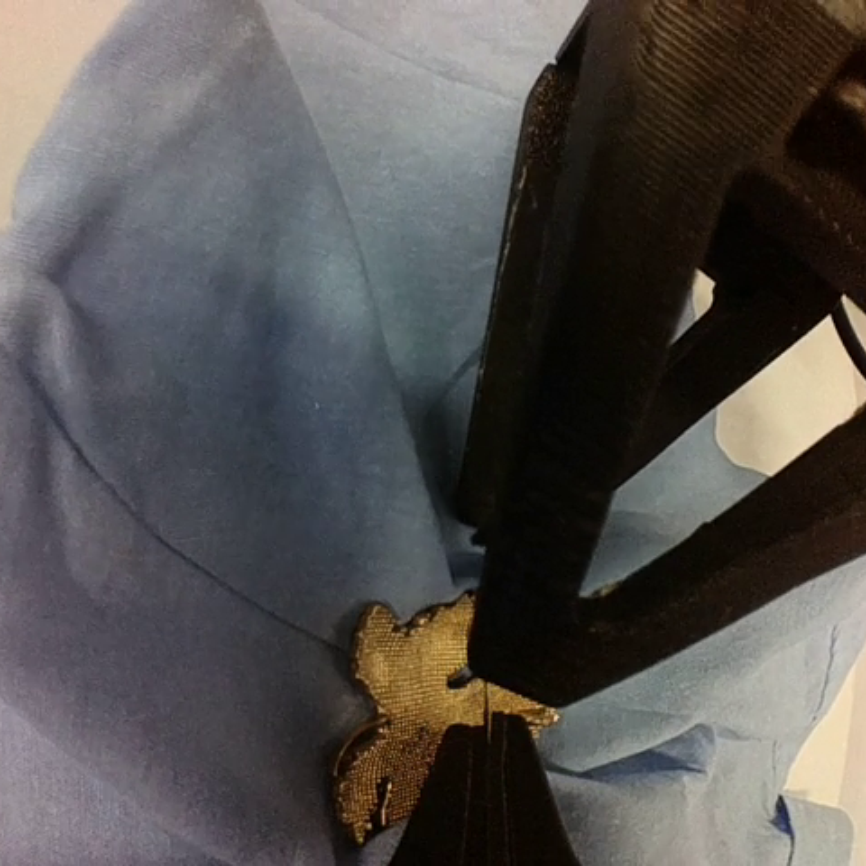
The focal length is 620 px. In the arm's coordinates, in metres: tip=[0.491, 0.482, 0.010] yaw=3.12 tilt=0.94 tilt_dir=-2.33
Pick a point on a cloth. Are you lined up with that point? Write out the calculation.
Cloth: pixel (193, 383)
Going straight down, the gripper lands at: (465, 747)
Error right in the image ≈ -0.045 m
Error up in the image ≈ 0.056 m
Image right, in the arm's axes = (cos(yaw), sin(yaw)) = (cos(3.12), sin(3.12)) = (-1.000, 0.022)
Image up, in the arm's axes = (-sin(yaw), cos(yaw)) = (-0.022, -1.000)
Move = error right × image right + error up × image up = -0.045 × (-1.000, 0.022) + 0.056 × (-0.022, -1.000) = (0.044, -0.057) m
Target = tip + move = (0.491, 0.482) + (0.044, -0.057) = (0.535, 0.425) m
Length of the move = √(0.044² + (-0.057)²) = 0.072 m
Lined up (within 0.02 m)? 0.072 ≥ 0.02, so no
